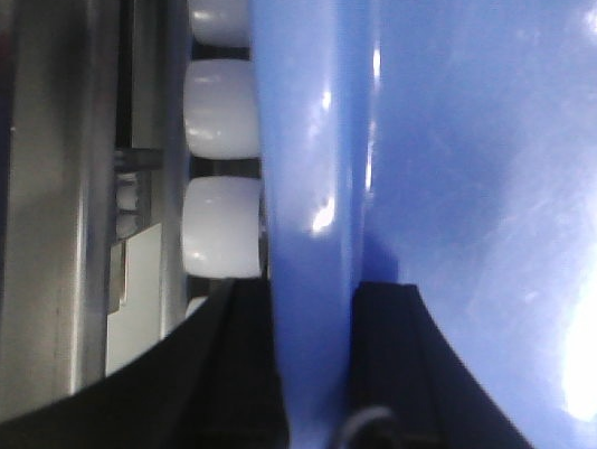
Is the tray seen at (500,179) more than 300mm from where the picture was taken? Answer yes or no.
no
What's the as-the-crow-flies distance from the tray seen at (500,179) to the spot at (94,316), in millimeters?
113
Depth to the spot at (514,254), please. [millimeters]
129
